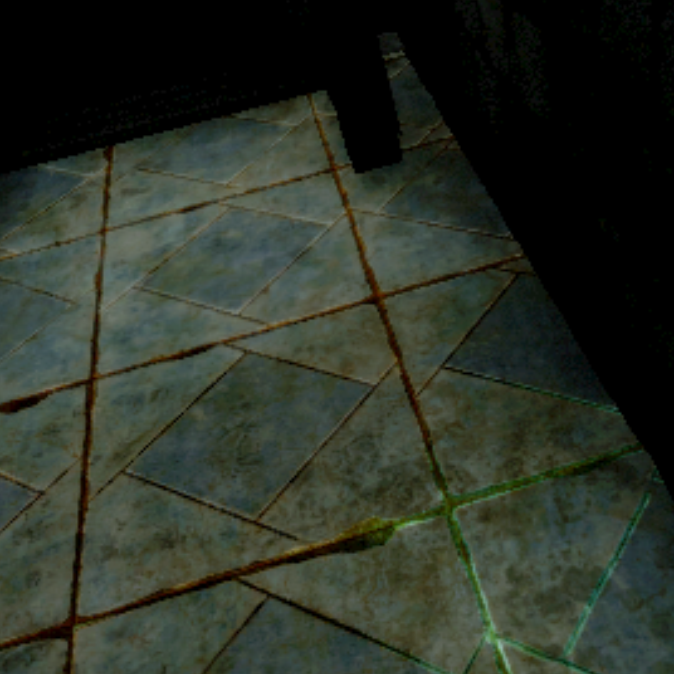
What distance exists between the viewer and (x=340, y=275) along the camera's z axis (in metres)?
3.66

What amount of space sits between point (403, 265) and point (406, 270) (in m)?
0.04

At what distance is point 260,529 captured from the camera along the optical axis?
263 centimetres

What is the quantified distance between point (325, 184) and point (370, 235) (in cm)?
59

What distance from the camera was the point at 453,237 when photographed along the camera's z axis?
3.67m

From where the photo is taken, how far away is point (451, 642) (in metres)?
2.12

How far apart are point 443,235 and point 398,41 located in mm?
2218

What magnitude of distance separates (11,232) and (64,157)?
796 millimetres

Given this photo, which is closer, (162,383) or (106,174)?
(162,383)

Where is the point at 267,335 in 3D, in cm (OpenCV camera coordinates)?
(-26, 1, 344)

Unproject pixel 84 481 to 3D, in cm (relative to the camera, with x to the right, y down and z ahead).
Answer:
(-88, 54, 303)

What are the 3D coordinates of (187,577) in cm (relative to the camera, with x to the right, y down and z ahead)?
(-46, 76, 256)

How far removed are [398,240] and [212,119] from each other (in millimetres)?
1991

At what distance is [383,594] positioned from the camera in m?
2.30

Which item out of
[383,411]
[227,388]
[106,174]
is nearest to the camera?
[383,411]

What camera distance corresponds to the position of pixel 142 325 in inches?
147

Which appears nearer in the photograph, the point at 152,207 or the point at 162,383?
the point at 162,383

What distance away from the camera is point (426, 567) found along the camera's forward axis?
2336 millimetres

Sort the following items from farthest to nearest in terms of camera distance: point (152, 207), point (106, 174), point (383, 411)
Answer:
point (106, 174) > point (152, 207) > point (383, 411)

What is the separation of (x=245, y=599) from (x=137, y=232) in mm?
2444

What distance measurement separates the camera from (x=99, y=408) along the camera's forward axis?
132 inches

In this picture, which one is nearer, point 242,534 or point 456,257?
point 242,534

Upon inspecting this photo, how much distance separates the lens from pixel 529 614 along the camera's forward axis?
2.11 metres
